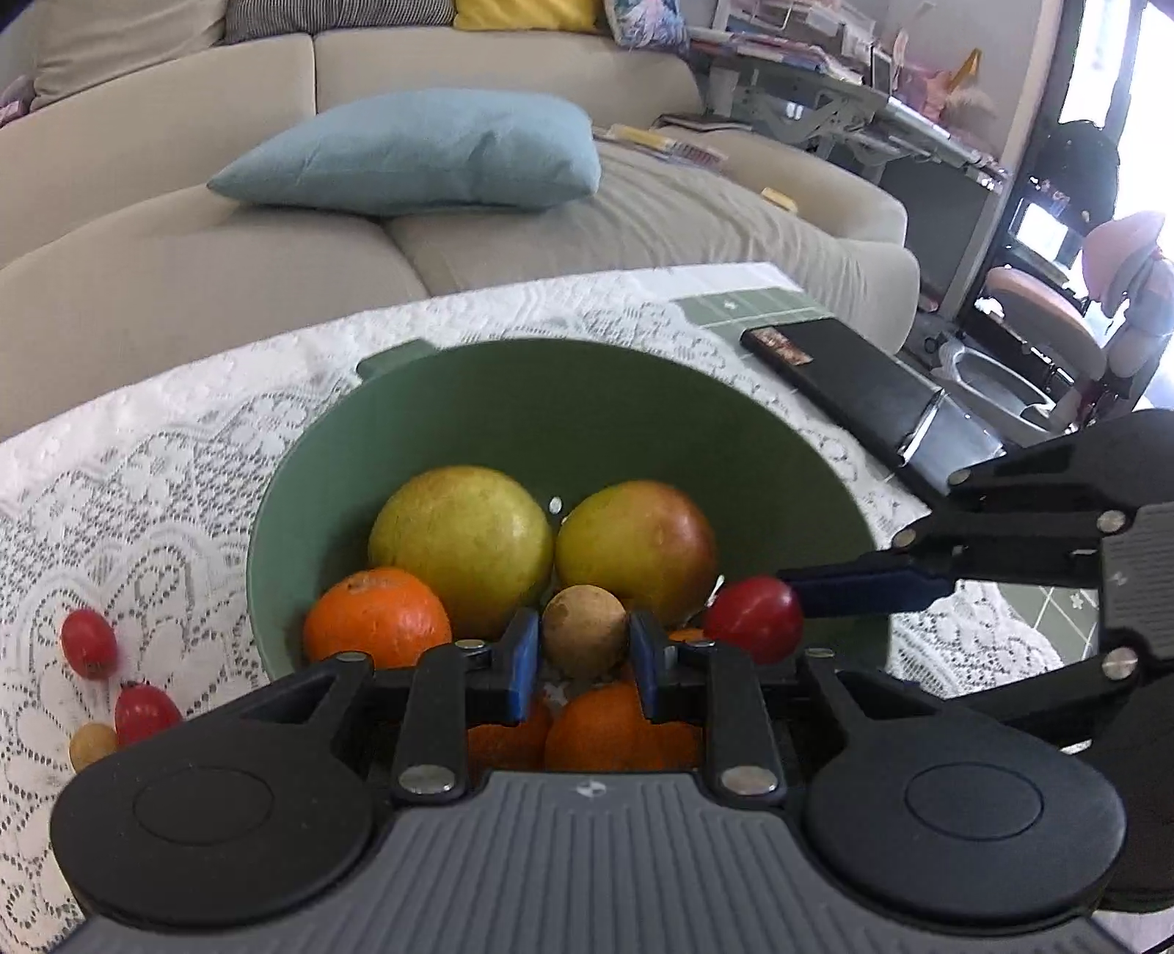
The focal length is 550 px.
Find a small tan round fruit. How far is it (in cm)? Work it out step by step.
Location: (585, 621)
Edges: (584, 585), (584, 678)
Span in the image = 678 - 585 = 93 px
Real span ~ 2.7 cm
Depth = focal length * real span / span in the image = 550 * 2.7 / 93 = 16.0 cm
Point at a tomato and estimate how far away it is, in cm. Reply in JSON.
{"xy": [756, 614], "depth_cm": 14.5}
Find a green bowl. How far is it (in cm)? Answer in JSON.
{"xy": [572, 419], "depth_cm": 23.6}
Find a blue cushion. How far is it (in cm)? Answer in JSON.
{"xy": [393, 153], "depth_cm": 47.1}
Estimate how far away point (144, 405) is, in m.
0.27
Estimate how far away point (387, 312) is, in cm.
38.2
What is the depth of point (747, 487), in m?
0.22
